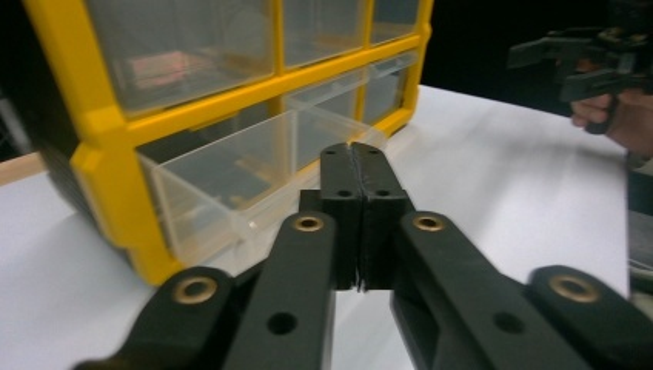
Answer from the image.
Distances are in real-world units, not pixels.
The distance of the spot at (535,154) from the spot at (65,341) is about 48.9 centimeters.
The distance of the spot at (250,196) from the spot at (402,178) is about 17.4 centimeters.
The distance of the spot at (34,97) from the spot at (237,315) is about 20.4 centimeters.
